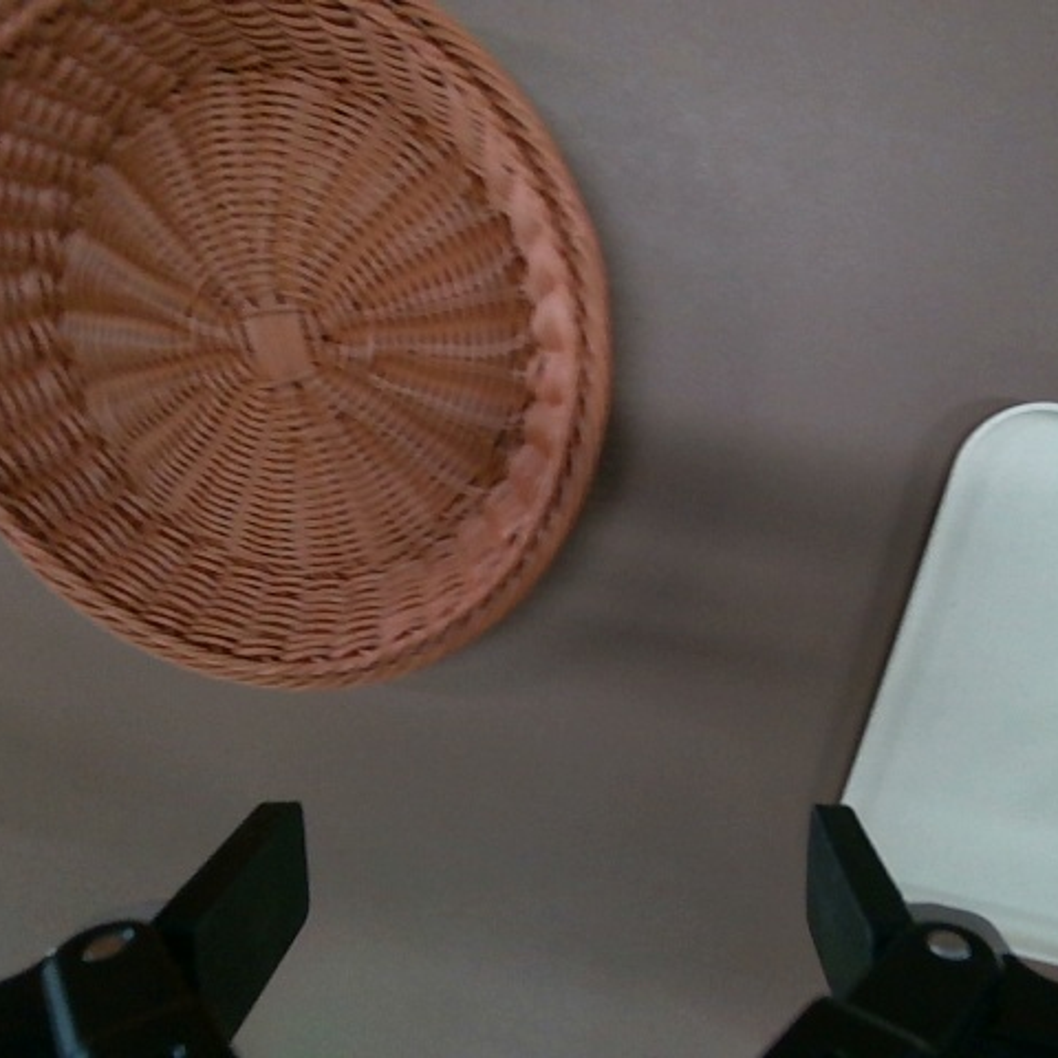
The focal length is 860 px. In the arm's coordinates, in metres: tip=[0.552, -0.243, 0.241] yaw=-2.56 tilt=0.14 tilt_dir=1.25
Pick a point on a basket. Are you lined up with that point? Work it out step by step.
Basket: at (265, 358)
Spot straight below the gripper: (654, 524)
Gap right in the picture ~ -0.171 m
Gap up in the picture ~ 0.077 m
Picture right, in the arm's axes = (cos(yaw), sin(yaw)) = (cos(-2.56), sin(-2.56)) = (-0.836, -0.549)
Picture up, in the arm's axes = (-sin(yaw), cos(yaw)) = (0.549, -0.836)
Move = gap right * picture right + gap up * picture up = -0.171 * (-0.836, -0.549) + 0.077 * (0.549, -0.836) = (0.185, 0.030) m
New position = tip + move = (0.552, -0.243) + (0.185, 0.030) = (0.737, -0.213) m
Distance to move = sqrt(0.185**2 + 0.030**2) = 0.187 m
Lined up (within 0.02 m)? 0.187 >= 0.02, so no
